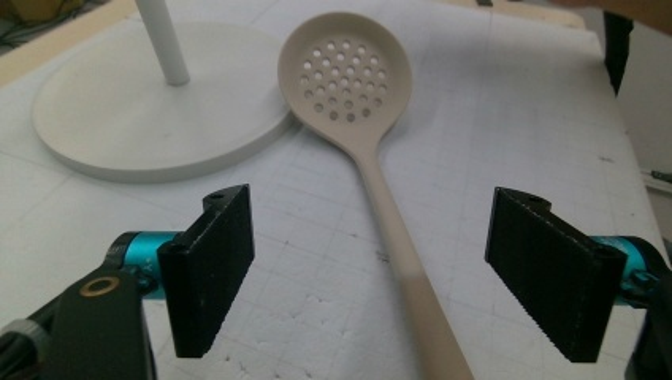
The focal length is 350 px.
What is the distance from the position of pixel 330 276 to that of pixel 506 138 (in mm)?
187

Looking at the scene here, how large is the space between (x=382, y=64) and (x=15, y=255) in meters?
0.270

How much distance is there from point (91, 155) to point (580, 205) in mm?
332

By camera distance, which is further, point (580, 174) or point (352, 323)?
point (580, 174)

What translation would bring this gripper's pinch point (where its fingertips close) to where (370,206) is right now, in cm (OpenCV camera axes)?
(1.2, 0.3, 11.2)

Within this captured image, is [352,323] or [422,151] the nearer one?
[352,323]

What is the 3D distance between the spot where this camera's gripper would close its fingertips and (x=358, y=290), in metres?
0.088

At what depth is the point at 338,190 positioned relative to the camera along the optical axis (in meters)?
0.232

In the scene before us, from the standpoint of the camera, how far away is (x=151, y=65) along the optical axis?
0.298 metres

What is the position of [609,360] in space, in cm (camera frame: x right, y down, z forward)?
(13.6, 8.5, 17.0)

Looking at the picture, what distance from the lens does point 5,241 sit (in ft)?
0.647

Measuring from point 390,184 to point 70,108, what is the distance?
24.4 cm

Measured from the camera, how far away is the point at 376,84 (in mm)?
272

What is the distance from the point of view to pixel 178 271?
0.201 feet

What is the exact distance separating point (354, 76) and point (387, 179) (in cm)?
9.0

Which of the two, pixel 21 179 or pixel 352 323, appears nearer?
pixel 352 323

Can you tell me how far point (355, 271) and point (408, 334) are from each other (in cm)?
4.3

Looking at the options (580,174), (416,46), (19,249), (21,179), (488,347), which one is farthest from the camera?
(416,46)

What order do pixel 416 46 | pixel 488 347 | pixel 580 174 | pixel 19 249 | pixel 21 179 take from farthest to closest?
1. pixel 416 46
2. pixel 580 174
3. pixel 21 179
4. pixel 19 249
5. pixel 488 347

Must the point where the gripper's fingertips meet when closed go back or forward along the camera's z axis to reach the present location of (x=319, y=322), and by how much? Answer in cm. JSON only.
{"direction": "forward", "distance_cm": 6.2}

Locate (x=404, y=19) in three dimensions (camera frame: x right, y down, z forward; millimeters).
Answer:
(82, -205, 412)

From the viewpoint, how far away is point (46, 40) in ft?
1.199

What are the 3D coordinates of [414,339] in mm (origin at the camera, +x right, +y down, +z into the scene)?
(39, 75, 171)

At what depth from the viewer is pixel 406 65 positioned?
268 millimetres

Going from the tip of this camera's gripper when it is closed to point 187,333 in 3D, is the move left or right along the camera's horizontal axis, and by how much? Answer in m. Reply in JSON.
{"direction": "left", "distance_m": 0.037}

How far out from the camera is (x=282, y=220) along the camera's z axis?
0.704 feet

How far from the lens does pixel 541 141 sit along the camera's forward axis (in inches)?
10.86
